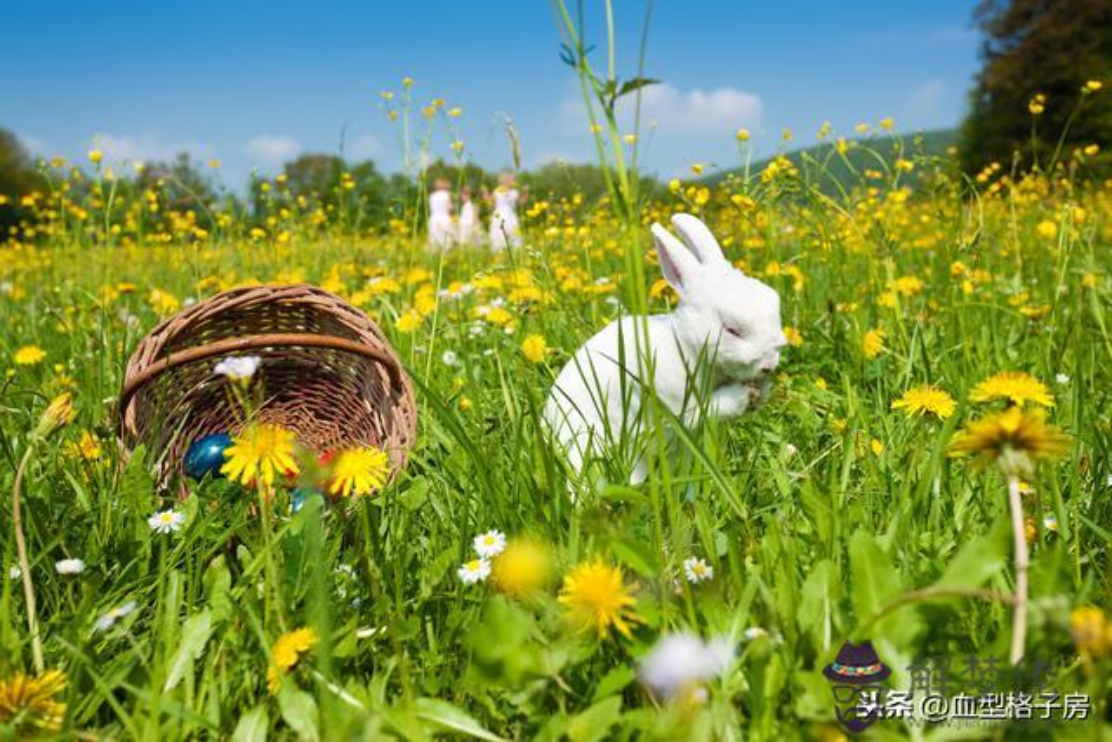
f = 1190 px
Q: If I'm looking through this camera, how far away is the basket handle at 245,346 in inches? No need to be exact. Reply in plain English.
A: Approximately 44 inches.
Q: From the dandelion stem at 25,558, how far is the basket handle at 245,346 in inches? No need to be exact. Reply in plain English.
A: Roughly 13 inches in a straight line.
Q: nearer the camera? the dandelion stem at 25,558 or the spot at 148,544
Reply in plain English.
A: I'd say the dandelion stem at 25,558.
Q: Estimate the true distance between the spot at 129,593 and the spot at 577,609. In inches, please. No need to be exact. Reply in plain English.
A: Around 17 inches.
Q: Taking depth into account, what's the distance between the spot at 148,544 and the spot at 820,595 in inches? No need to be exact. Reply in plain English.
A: Approximately 23 inches.
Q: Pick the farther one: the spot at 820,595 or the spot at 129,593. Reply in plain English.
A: The spot at 129,593 is farther.
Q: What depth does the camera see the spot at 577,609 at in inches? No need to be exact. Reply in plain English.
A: It's roughly 32 inches from the lens.
